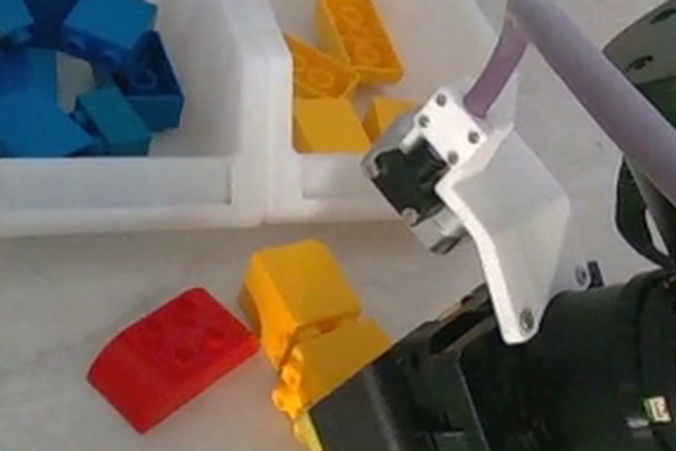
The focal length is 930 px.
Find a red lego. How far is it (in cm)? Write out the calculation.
Pixel: (173, 357)
Opposite edges: (108, 400), (231, 312)
Apparent size = √((231 − 108)² + (400 − 312)²) = 151 px
True size ≈ 5.8 cm
Depth = focal length × true size / apparent size = 930 × 5.8 / 151 = 35.7 cm
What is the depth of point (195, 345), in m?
0.349
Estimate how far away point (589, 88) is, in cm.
17.5
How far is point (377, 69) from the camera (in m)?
0.483
